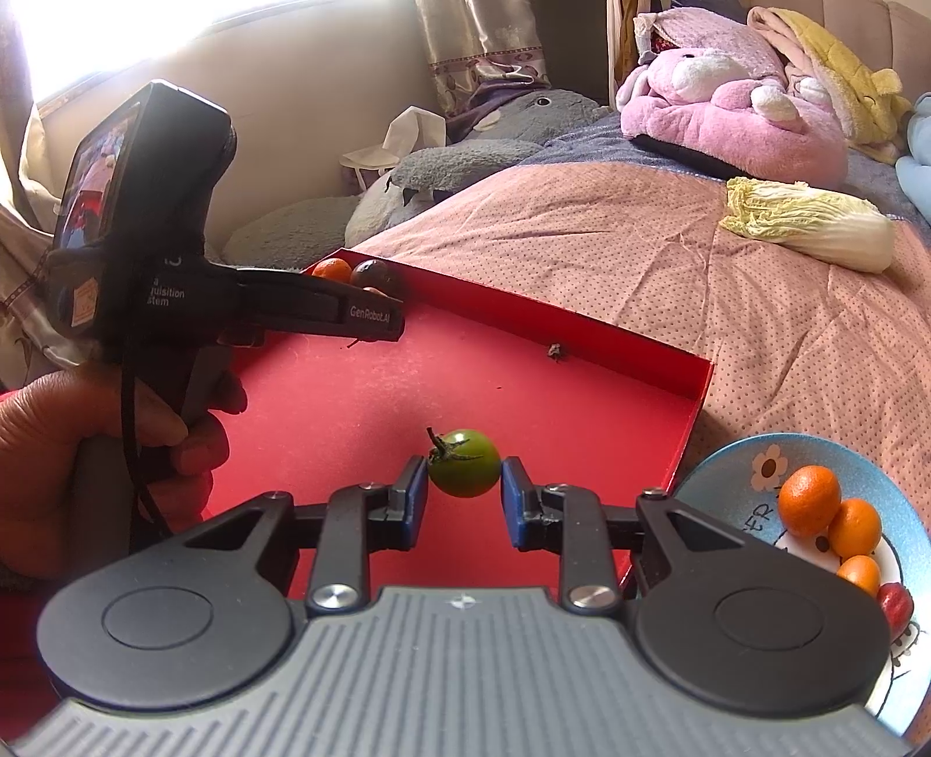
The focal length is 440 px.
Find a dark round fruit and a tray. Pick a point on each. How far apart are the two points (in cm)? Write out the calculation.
Dark round fruit: at (376, 274), depth ≈ 34.6 cm
Tray: at (603, 418), depth ≈ 25.0 cm
Offset across the image ≈ 18.8 cm
Depth offset = 34.6 − 25.0 = 9.6 cm
Total distance = √(offset across the image² + depth offset²) = √(18.8² + 9.6²) = 21.1 cm
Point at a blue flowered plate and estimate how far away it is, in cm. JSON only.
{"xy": [735, 484], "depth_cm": 19.6}
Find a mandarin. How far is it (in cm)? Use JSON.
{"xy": [809, 495], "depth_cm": 16.2}
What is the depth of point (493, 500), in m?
0.22
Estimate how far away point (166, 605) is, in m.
0.04
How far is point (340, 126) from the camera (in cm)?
119.4
